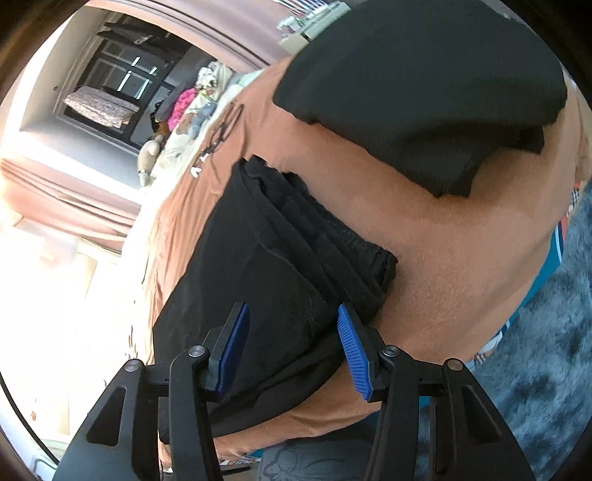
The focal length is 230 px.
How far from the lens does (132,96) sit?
1334 millimetres

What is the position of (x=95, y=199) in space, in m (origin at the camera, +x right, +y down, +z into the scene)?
(-1.384, -0.340, 1.169)

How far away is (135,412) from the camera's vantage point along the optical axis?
0.135 feet

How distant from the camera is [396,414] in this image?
0.05 metres

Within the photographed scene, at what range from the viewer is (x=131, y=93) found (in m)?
1.31

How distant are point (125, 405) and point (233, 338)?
0.05 meters

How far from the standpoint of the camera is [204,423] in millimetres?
45

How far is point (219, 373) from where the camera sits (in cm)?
6.4

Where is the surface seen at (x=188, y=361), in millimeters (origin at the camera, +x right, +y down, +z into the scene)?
(-34, 37, 64)

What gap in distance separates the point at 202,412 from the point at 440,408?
7.1cm

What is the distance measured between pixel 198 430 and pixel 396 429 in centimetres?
4.9

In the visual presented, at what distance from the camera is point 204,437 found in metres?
0.04

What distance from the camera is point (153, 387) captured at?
0.06 meters

